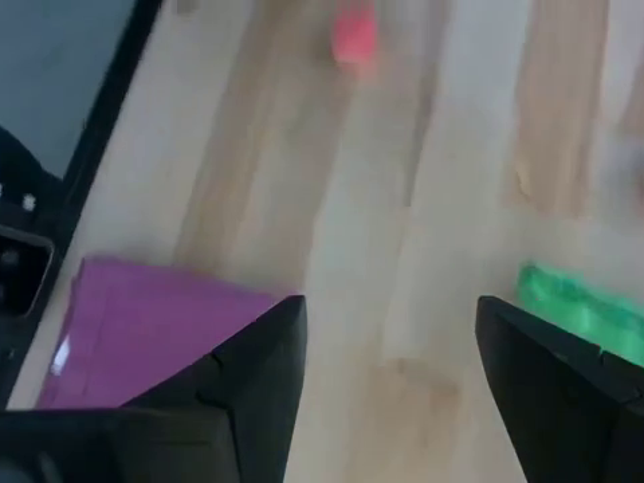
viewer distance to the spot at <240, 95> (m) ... 0.27
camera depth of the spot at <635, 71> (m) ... 0.22
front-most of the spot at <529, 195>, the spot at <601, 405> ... spot at <601, 405>
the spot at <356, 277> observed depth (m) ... 0.23
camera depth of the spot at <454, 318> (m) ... 0.21
